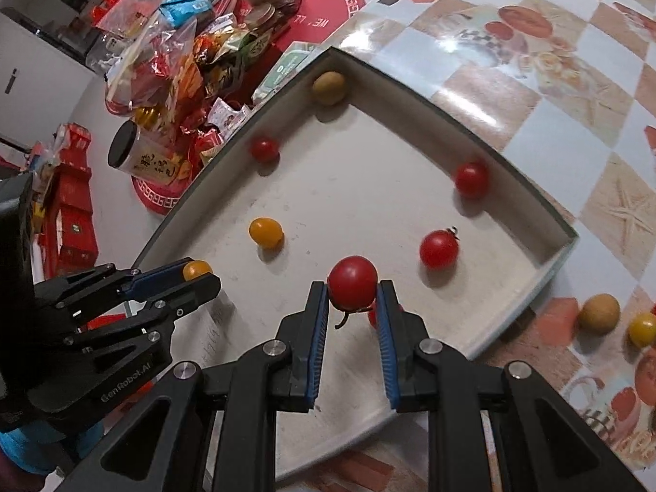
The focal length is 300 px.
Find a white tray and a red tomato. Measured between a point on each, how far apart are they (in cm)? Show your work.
White tray: at (361, 180), depth ≈ 19.7 cm
Red tomato: at (471, 180), depth ≈ 15.6 cm
Gap in the image plane ≈ 6.1 cm
Depth gap = 19.7 - 15.6 = 4.1 cm
Total distance = √(gap in the image plane² + depth gap²) = √(6.1² + 4.1²) = 7.3 cm
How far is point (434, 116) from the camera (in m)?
0.165
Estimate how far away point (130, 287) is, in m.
0.151
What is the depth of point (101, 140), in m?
1.678
